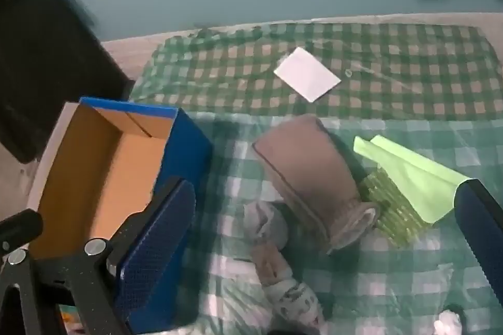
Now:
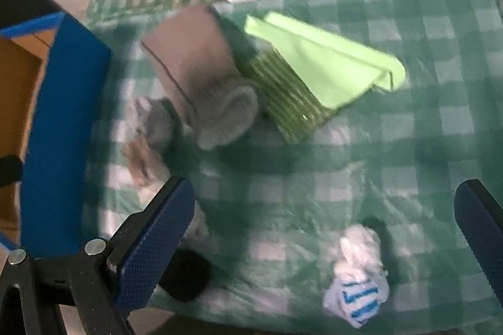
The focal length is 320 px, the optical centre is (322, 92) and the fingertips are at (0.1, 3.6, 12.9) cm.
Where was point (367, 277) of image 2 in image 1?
out of view
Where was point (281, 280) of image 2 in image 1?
out of view
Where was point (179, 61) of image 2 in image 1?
[298, 174]
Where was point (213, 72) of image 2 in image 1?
[338, 191]
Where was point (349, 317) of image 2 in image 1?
out of view
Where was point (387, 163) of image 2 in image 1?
[468, 264]
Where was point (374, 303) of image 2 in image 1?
out of view
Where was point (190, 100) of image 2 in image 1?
[318, 214]
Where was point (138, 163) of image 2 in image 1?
[268, 265]
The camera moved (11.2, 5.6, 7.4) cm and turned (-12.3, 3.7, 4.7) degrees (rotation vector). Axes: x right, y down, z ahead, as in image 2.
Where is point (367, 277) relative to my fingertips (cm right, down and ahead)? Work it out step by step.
Match in image 1: out of view, so can't triangulate
Estimated depth ≈ 23.1 cm
Right of the camera ≈ 3.7 cm
Down from the camera ≈ 15.4 cm
Offset = (right, down, depth) − fingertips = (3.7, 15.4, 23.1) − (0.1, 3.6, 12.9) = (3.6, 11.8, 10.2) cm
Between the fingers? no
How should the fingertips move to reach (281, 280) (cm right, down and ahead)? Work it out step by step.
Match in image 1: out of view, so can't triangulate
Estimated depth ≈ 27.2 cm
Right of the camera ≈ -4.1 cm
Down from the camera ≈ 18.5 cm
Offset = (right, down, depth) − fingertips = (-4.1, 18.5, 27.2) − (0.1, 3.6, 12.9) = (-4.2, 14.9, 14.3) cm
Between the fingers? no
